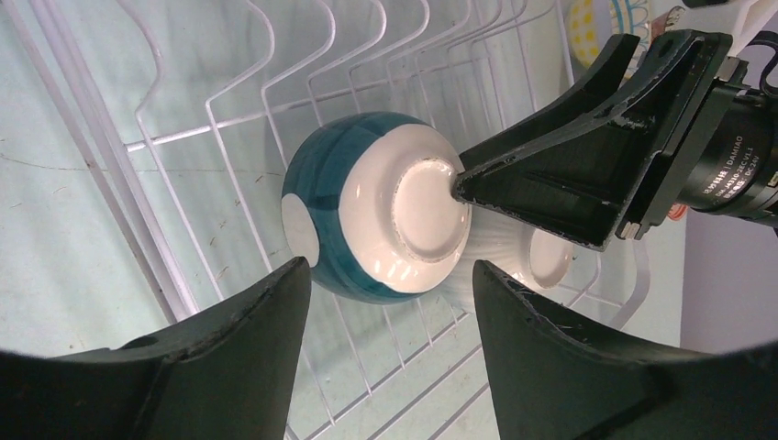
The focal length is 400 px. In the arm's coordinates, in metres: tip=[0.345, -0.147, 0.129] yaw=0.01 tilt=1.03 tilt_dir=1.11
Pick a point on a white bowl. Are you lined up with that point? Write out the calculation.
White bowl: pixel (525, 251)
Going straight down, the gripper lands at: (326, 258)
Gap right in the picture ~ 0.143 m
Gap up in the picture ~ -0.004 m
Picture right, in the arm's axes = (cos(yaw), sin(yaw)) = (cos(0.01), sin(0.01)) = (1.000, 0.010)
Picture up, in the arm's axes = (-sin(yaw), cos(yaw)) = (-0.010, 1.000)
Move = gap right * picture right + gap up * picture up = 0.143 * (1.000, 0.010) + (-0.004) * (-0.010, 1.000) = (0.143, -0.003) m
New position = tip + move = (0.345, -0.147) + (0.143, -0.003) = (0.488, -0.150) m
Distance to move = sqrt(0.143**2 + (-0.003)**2) = 0.143 m
Lined up (within 0.02 m)? 0.143 >= 0.02, so no
